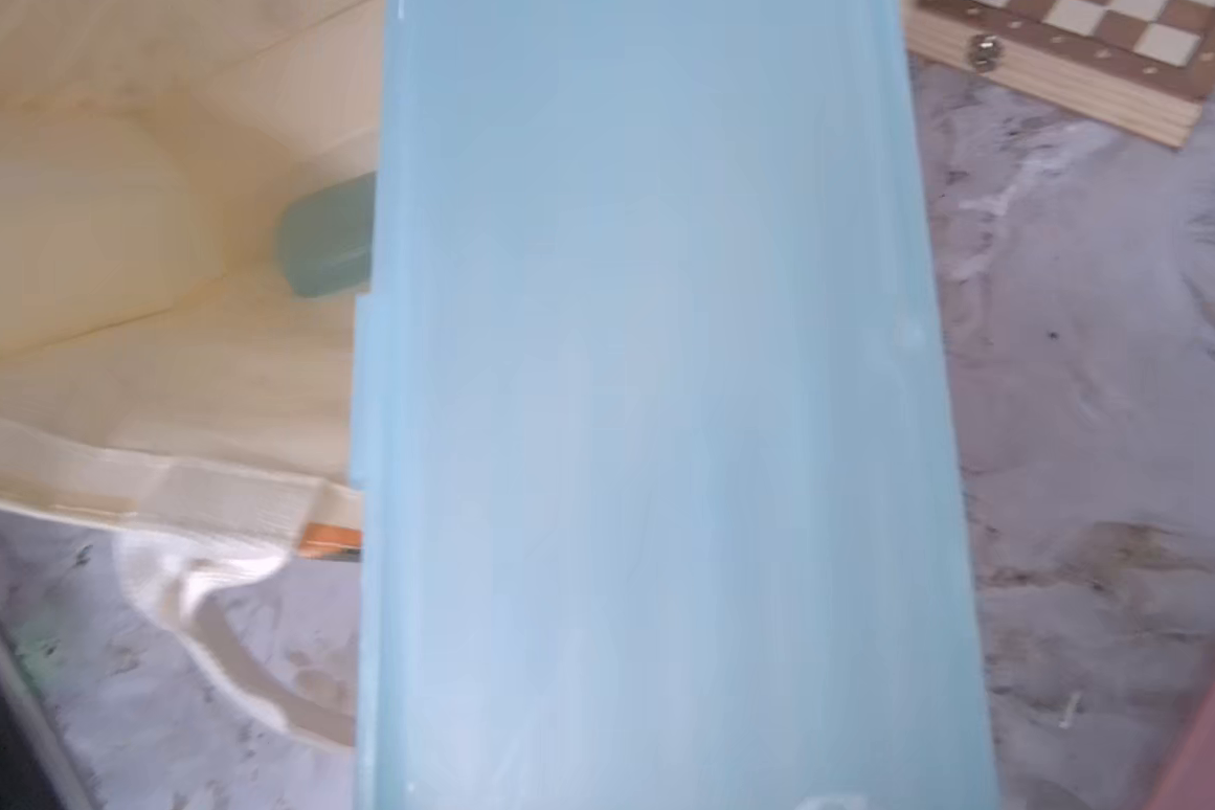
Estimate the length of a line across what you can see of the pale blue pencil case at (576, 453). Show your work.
Actual size ≈ 7.1 cm
Endpoints: (358, 453), (955, 453)
Apparent size = 955 − 358 = 597 px
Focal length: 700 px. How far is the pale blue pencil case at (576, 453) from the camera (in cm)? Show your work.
Depth = focal length × actual size ÷ apparent size = 700 × 7.1 ÷ 597 = 8.3 cm
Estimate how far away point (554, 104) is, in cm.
9.7
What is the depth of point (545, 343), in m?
0.09
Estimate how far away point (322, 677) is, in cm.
33.0
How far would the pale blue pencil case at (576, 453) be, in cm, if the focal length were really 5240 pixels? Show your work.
Depth = focal length × actual size ÷ apparent size = 5240 × 7.1 ÷ 597 = 62.3 cm
